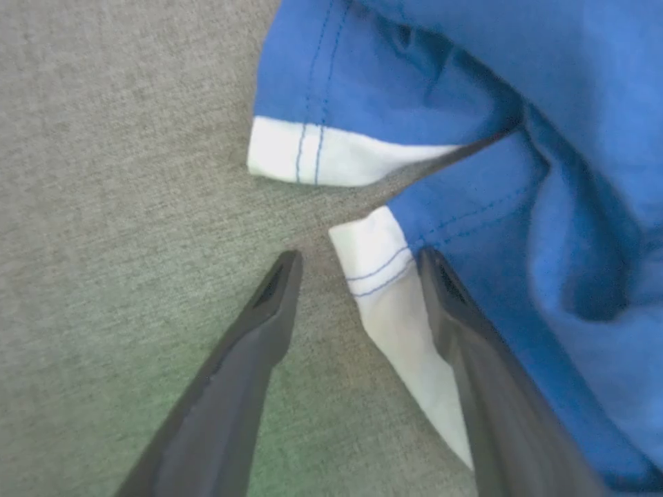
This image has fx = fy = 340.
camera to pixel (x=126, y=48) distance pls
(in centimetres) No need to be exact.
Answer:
Roughly 10 centimeters.
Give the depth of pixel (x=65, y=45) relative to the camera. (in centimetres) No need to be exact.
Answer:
Roughly 10 centimeters from the viewpoint.
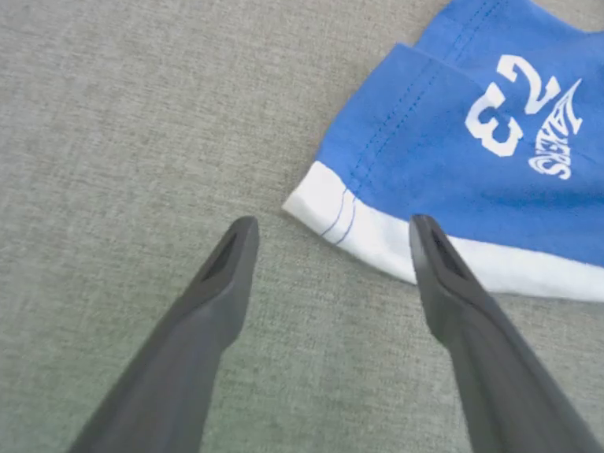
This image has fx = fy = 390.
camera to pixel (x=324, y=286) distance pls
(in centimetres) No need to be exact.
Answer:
Roughly 14 centimeters.
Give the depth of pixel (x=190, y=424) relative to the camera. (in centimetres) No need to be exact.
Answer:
Roughly 7 centimeters from the viewpoint.
